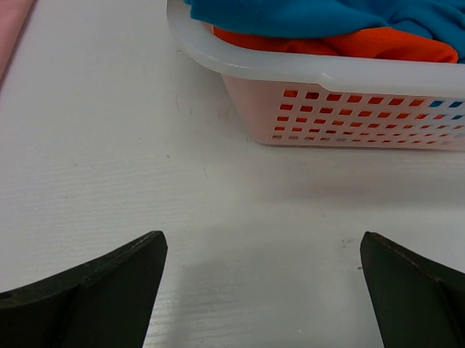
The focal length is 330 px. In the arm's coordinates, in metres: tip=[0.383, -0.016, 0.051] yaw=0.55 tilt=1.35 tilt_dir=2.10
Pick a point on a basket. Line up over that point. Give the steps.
Basket: pixel (293, 99)
Going straight down, the gripper lands at: (255, 268)
Error right in the picture: about 0.014 m
Error up in the picture: about 0.064 m
Picture right, in the arm's axes = (cos(yaw), sin(yaw)) = (cos(0.55), sin(0.55)) = (0.853, 0.523)
Picture up, in the arm's axes = (-sin(yaw), cos(yaw)) = (-0.523, 0.853)
Move = error right * picture right + error up * picture up = 0.014 * (0.853, 0.523) + 0.064 * (-0.523, 0.853) = (-0.022, 0.062) m
Target = tip + move = (0.383, -0.016) + (-0.022, 0.062) = (0.361, 0.046) m
Length of the move = sqrt((-0.022)^2 + 0.062^2) = 0.066 m
Already lined up (within 0.02 m)? 0.066 >= 0.02, so no
